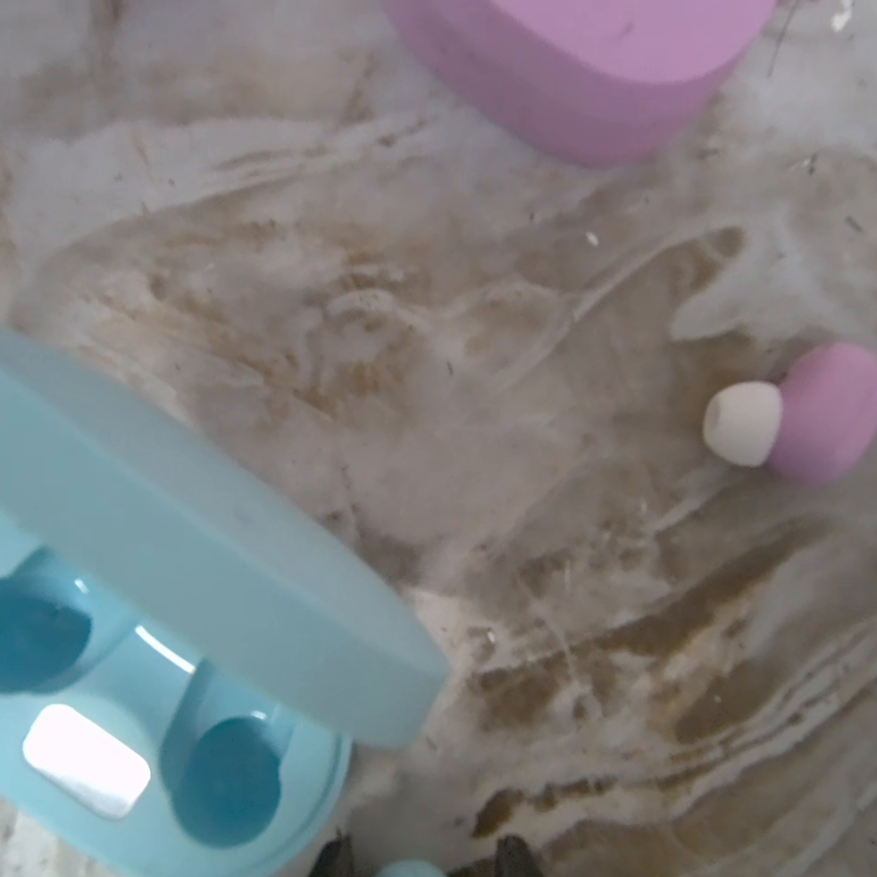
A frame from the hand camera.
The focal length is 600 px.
Suppose the lens faces north horizontally: is the open light blue charging case at (101, 742) more to the west or east of the image centre?

west

Want the open light blue charging case at (101, 742) farther from the image centre? Push it from which side, right or left?

right

